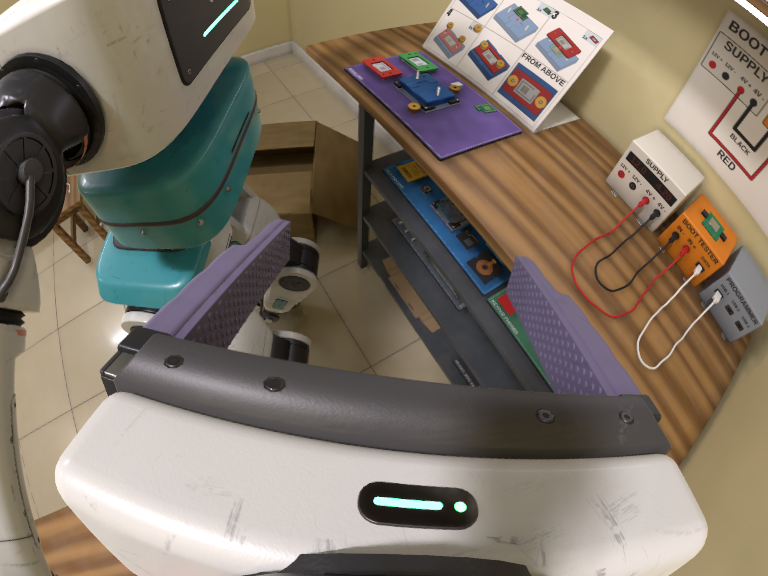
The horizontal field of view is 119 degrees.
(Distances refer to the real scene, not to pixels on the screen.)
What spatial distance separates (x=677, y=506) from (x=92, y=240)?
6.844 feet

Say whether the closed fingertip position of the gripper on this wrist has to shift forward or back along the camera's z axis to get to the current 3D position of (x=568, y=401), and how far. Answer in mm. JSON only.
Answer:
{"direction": "back", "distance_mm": 130}

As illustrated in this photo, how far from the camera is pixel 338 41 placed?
0.860 metres

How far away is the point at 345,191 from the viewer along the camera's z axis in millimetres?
1485

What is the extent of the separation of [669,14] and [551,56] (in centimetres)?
29.1

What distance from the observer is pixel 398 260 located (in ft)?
3.568

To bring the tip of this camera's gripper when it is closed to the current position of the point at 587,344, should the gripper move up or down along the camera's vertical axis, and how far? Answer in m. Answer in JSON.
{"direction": "down", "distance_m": 0.039}

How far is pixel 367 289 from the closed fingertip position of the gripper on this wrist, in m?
1.209

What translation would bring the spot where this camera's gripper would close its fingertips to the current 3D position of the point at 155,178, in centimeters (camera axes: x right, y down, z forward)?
(-24.1, -9.3, 10.6)

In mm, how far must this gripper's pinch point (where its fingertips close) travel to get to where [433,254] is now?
665

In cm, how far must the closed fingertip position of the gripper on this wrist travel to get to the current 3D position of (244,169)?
34.1

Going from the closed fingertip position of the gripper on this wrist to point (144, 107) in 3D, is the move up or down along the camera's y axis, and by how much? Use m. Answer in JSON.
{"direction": "up", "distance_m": 0.118}

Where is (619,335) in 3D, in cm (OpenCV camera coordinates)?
(37.7, 7.6, 50.6)

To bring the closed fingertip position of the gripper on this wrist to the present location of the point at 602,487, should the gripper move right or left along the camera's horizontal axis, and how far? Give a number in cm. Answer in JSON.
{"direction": "right", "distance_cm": 3.1}

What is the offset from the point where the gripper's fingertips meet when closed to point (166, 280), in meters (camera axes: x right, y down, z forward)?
(-0.339, 0.006, 0.286)

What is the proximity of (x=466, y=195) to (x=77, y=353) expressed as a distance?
5.344 feet

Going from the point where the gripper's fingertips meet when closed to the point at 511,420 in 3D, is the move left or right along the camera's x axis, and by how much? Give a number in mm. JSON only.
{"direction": "right", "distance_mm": 16}

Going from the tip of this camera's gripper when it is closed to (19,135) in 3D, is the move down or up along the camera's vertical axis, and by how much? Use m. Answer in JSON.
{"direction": "up", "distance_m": 0.071}

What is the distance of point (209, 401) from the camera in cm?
6.4

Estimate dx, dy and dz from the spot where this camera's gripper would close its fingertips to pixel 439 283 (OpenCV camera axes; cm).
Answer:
(14.9, 0.5, 84.4)
